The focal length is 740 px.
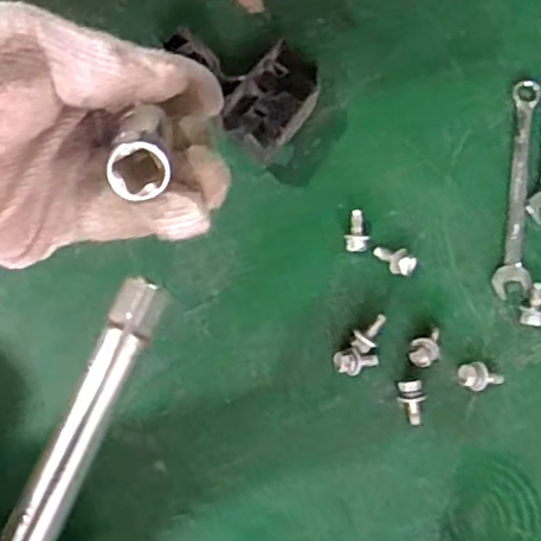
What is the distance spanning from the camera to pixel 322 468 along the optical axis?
0.46m

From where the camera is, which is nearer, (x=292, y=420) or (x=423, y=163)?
(x=292, y=420)

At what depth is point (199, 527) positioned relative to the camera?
44.5cm

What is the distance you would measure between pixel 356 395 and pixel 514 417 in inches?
3.81

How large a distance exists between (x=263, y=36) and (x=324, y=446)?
0.31 m

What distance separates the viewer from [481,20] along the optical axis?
22.10 inches

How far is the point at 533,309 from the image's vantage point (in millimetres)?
477

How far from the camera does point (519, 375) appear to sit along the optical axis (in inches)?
18.61

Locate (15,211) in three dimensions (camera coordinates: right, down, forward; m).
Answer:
(-0.086, -0.020, 0.244)

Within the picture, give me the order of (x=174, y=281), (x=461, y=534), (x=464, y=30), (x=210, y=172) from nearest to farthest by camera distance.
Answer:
1. (x=210, y=172)
2. (x=461, y=534)
3. (x=174, y=281)
4. (x=464, y=30)

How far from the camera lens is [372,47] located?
560mm

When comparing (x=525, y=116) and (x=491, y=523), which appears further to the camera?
(x=525, y=116)

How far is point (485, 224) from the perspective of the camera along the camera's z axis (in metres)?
0.51

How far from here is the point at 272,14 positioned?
0.57 metres

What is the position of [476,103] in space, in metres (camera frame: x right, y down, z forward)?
(0.149, -0.121, 0.538)

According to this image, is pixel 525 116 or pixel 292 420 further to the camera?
pixel 525 116

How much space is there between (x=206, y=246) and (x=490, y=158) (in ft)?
0.69

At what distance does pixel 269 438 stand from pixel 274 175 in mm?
183

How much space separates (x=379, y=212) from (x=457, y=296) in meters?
0.08

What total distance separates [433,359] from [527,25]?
0.27 m

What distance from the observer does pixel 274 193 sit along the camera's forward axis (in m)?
0.52

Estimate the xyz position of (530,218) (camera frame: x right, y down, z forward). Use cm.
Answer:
(17.7, -3.6, 50.9)

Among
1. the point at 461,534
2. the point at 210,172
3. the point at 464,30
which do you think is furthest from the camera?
the point at 464,30
